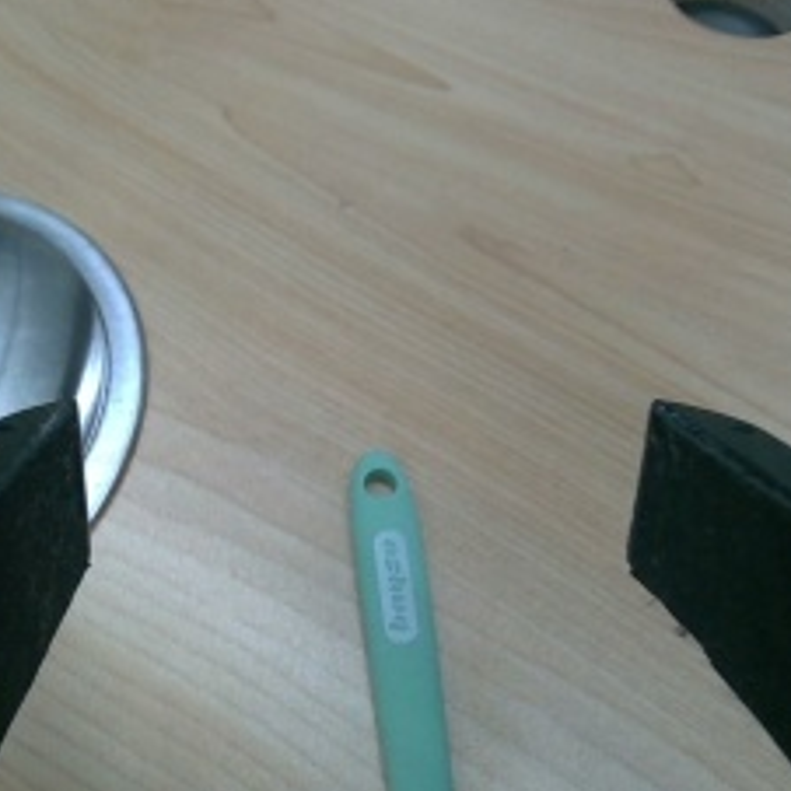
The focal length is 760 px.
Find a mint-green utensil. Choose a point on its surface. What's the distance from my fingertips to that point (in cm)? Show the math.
Where the fingertips would meet: at (356, 439), depth ≈ 11.2 cm
Mint-green utensil: at (404, 638), depth ≈ 15.7 cm
Forward = object depth - fingertip depth = 15.7 - 11.2 = 4.5 cm
Right of the fingertips ≈ 1.4 cm
Down from the fingertips ≈ 4.4 cm
Straight-line distance = √(forward² + right² + down²) = √(4.5² + 1.4² + 4.4²) = 6.4 cm
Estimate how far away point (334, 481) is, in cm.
18.3
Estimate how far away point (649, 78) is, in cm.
25.4
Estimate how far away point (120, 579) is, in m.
0.172
